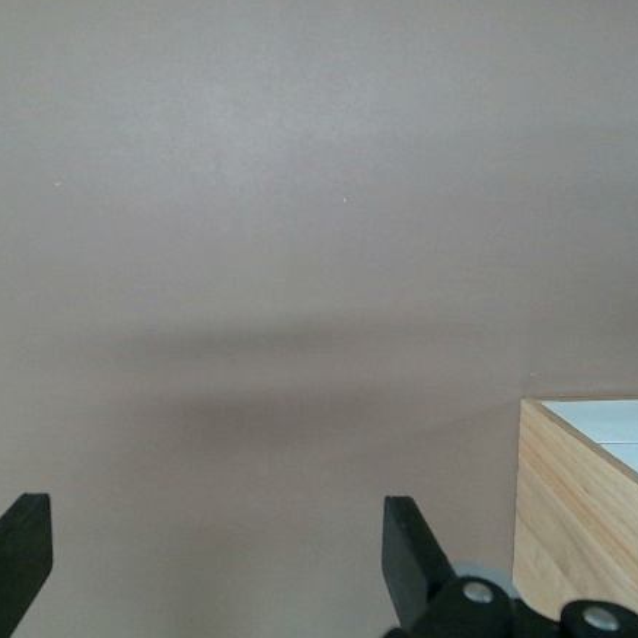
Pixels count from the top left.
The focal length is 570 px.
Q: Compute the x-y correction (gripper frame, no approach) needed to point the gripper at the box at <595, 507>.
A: 27.2cm to the right / 12.5cm down
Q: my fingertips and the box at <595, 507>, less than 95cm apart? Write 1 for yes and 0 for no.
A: 1
